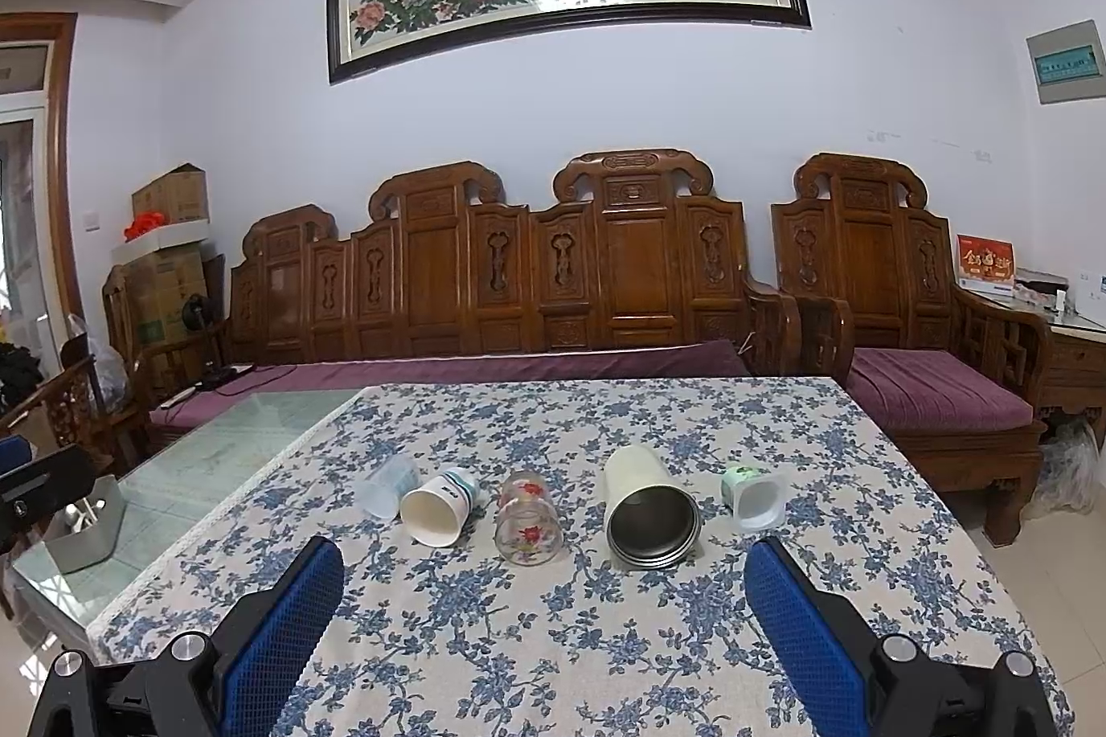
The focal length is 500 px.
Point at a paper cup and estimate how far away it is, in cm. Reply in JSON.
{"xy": [436, 510], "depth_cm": 51.1}
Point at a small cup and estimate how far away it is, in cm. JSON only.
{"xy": [378, 496], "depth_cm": 58.3}
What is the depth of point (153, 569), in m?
0.467
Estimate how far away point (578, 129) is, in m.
1.482
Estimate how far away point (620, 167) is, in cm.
147.2
